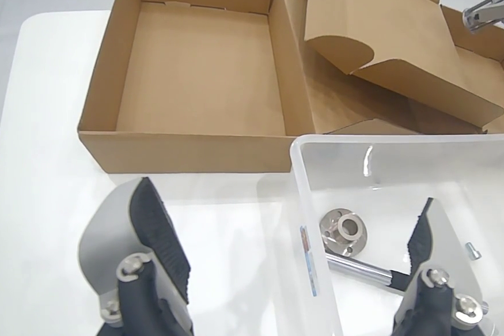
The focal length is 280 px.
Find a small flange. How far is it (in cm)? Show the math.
Pixel: (343, 229)
Endpoints: (343, 208), (343, 256)
Apparent size = 256 - 208 = 48 px
Physical size: about 5.3 cm
Distance = focal length * physical size / apparent size = 280 * 5.3 / 48 = 30.9 cm
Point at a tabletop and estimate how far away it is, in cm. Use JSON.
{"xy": [44, 111], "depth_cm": 31.8}
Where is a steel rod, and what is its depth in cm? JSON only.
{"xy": [366, 275], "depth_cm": 30.3}
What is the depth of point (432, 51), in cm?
40.5
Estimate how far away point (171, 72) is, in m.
0.38
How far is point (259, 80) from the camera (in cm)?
40.3
